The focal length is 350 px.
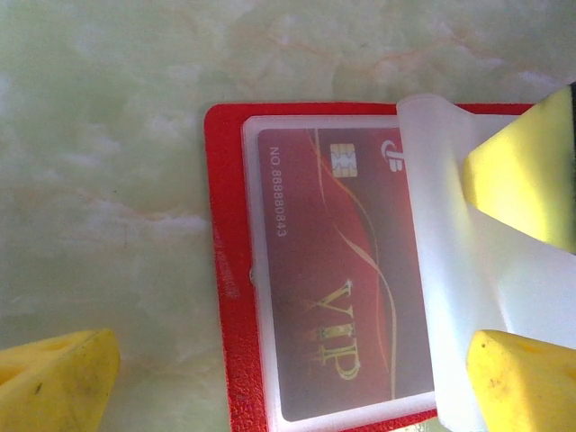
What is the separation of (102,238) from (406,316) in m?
0.10

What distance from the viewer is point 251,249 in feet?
0.36

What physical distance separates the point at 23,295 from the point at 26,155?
0.04 meters

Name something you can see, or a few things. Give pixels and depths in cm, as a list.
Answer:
- red VIP credit card [337,270]: 11.1 cm

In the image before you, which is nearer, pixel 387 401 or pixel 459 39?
pixel 387 401

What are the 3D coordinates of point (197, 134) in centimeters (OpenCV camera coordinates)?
(-2.9, -2.6, 11.2)

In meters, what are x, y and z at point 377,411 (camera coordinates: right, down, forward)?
(0.028, 0.061, 0.109)

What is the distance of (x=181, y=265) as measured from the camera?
107mm

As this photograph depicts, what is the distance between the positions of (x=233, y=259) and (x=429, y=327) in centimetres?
6.5

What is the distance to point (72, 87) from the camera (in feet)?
0.35

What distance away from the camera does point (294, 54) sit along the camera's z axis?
0.404ft

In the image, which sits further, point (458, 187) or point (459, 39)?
point (459, 39)

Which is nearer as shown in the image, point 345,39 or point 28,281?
point 28,281

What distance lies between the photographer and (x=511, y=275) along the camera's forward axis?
118 mm

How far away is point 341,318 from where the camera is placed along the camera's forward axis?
110mm

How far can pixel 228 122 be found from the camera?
113 mm

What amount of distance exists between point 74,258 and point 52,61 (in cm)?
6.0

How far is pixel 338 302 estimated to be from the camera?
4.33 inches
